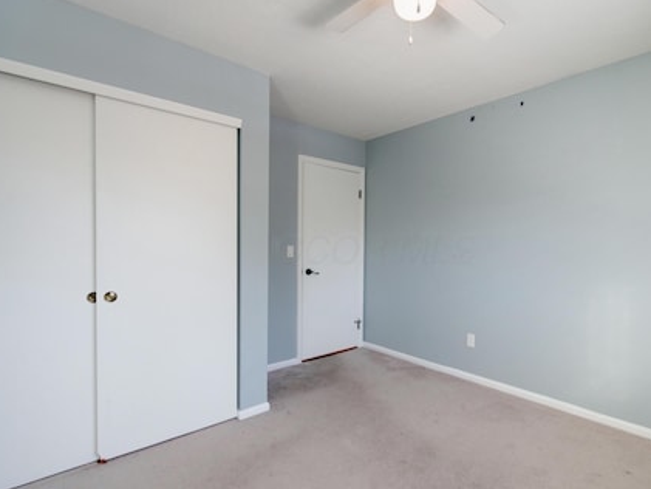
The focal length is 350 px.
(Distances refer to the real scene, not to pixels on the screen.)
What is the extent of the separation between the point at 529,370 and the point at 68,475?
300 centimetres

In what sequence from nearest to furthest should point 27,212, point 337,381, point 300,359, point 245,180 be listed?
point 27,212, point 245,180, point 337,381, point 300,359

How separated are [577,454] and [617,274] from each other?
1173 millimetres

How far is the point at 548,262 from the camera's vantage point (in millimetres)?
2482

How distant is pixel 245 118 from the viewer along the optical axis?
2.57 m

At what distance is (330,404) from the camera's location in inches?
106

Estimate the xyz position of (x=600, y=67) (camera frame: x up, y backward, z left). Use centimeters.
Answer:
(123, -219, -192)

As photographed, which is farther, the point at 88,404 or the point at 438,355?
the point at 438,355

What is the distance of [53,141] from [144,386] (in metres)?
1.42

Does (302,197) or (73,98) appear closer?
(73,98)

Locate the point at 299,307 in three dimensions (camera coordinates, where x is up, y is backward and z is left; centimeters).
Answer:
(-65, -369, 22)

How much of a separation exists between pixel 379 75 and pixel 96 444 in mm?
2892

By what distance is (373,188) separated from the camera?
4043 mm

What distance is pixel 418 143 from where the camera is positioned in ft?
11.6

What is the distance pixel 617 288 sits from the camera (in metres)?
2.11

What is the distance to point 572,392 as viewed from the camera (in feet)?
7.60

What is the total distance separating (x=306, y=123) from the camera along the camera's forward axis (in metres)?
3.70

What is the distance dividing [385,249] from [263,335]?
5.82 feet

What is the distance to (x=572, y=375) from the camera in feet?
7.60

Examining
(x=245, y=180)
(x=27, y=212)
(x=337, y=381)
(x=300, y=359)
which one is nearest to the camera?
(x=27, y=212)

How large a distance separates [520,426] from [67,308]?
9.24ft

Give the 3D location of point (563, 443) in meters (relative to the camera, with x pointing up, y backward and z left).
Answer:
(-1.24, -1.98, -1.50)
